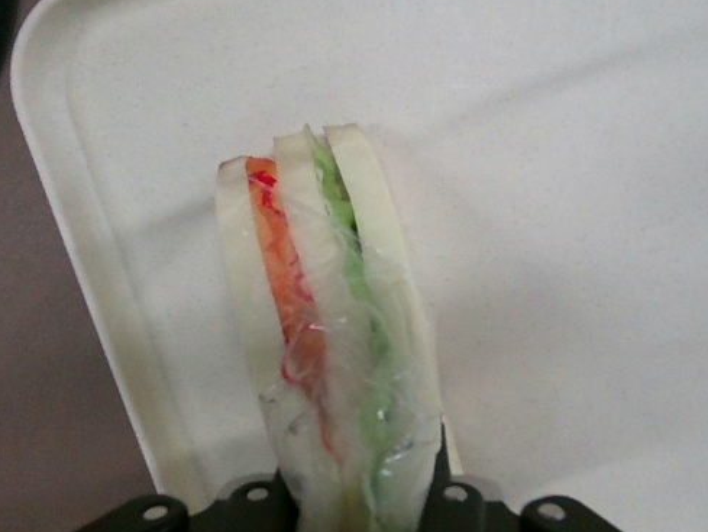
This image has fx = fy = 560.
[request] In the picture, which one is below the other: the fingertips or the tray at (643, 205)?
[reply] the fingertips
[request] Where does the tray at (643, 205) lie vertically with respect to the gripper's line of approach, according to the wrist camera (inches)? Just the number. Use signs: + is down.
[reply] -2.7
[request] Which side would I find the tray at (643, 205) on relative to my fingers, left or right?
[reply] right
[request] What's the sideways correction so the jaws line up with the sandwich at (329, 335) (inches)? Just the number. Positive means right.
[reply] -0.3
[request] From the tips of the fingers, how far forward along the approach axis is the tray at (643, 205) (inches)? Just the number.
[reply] 1.3
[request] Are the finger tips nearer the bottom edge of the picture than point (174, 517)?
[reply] no
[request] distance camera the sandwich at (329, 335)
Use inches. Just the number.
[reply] 5.0
